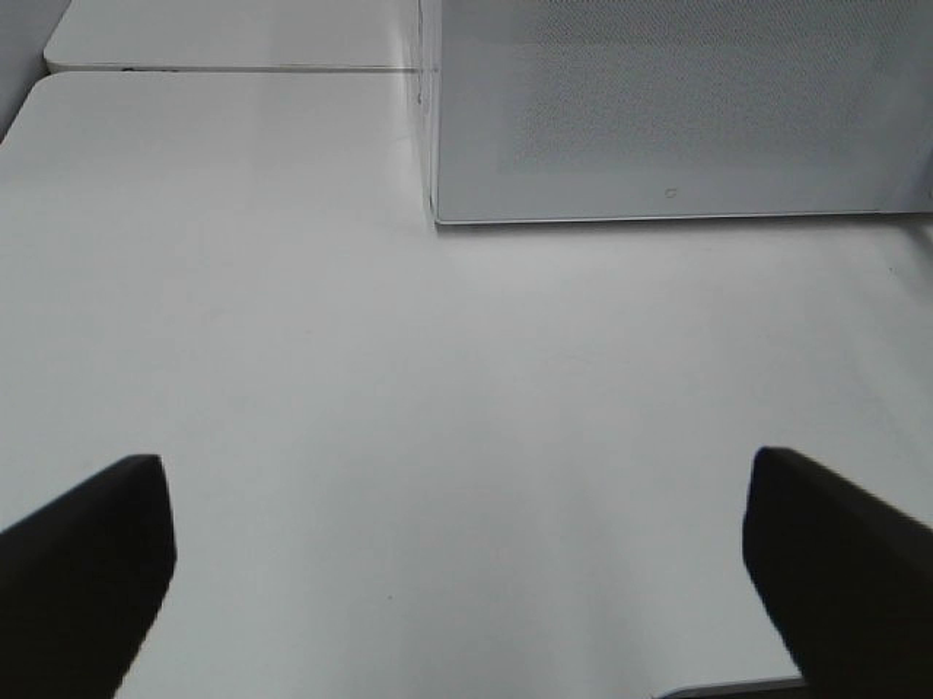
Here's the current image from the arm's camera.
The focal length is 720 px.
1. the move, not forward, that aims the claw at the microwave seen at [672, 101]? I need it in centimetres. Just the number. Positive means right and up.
(13.9, 3.8)
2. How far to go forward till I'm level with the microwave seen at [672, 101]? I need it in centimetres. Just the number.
37.7
